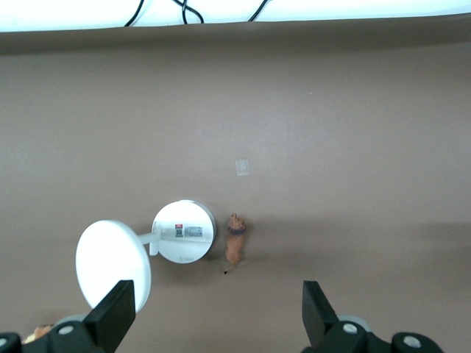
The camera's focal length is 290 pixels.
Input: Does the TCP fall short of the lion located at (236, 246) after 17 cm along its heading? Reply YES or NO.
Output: YES
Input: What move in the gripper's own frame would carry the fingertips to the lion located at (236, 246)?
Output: right 0.7 cm, down 8.9 cm, forward 34.3 cm
